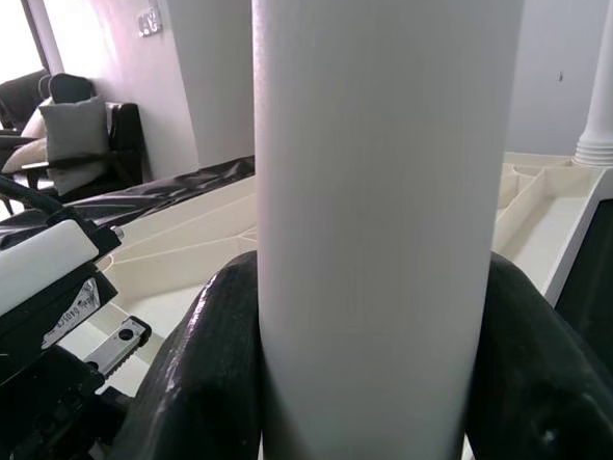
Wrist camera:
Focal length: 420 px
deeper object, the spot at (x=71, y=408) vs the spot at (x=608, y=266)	the spot at (x=608, y=266)
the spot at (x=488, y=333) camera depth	62 mm
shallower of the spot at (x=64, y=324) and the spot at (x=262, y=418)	the spot at (x=262, y=418)
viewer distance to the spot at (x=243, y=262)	75 mm
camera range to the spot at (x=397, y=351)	57 mm
